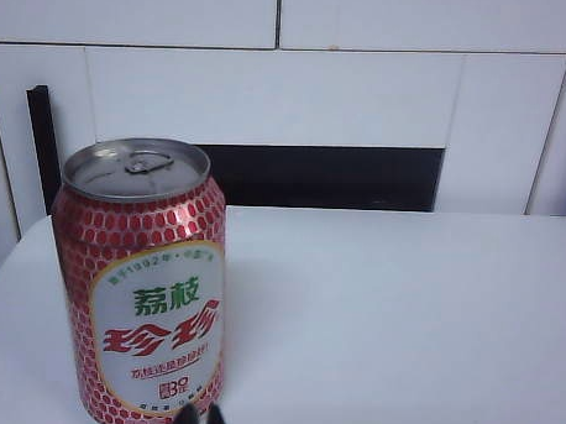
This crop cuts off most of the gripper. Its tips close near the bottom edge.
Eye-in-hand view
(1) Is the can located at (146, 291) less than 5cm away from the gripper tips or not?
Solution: nope
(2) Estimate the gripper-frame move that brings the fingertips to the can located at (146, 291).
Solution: left 3.0cm, then down 5.0cm, then forward 9.0cm
